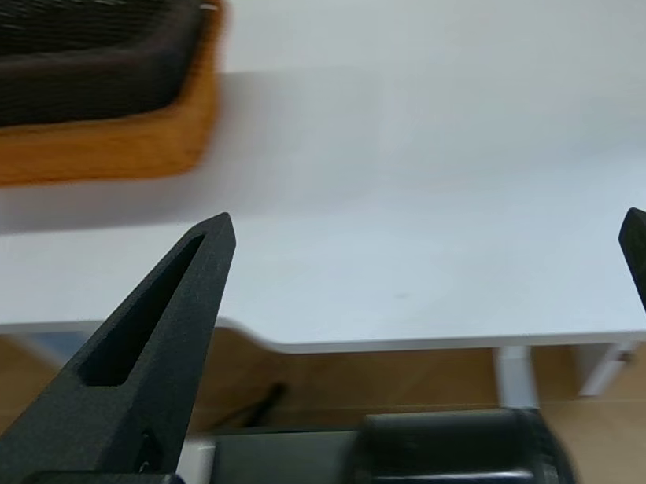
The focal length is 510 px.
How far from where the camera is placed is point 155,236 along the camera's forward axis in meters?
0.45

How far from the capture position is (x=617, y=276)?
0.34 metres

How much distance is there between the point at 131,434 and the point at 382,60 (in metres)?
0.53

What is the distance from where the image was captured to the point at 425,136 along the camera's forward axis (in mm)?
464

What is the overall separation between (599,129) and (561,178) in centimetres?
7.3

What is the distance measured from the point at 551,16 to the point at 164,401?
0.61m

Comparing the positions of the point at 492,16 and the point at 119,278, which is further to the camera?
the point at 492,16

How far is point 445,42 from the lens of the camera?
0.55 m

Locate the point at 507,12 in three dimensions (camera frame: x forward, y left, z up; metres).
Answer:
(0.564, -0.212, 0.264)

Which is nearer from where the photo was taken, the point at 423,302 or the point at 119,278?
the point at 423,302

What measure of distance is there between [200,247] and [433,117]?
0.41 m

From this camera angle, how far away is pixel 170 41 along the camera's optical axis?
412mm

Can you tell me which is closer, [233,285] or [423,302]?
[423,302]

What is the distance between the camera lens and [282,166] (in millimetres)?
473

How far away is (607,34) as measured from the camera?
50.9 centimetres

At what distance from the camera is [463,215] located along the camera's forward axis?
401 millimetres

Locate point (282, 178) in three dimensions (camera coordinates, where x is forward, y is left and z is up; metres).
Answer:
(0.463, 0.035, 0.057)

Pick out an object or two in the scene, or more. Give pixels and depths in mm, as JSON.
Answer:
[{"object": "orange basket", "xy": [79, 147], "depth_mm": 438}, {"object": "dark brown basket", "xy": [33, 80], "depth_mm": 407}, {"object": "white tabletop", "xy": [474, 199], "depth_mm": 408}]
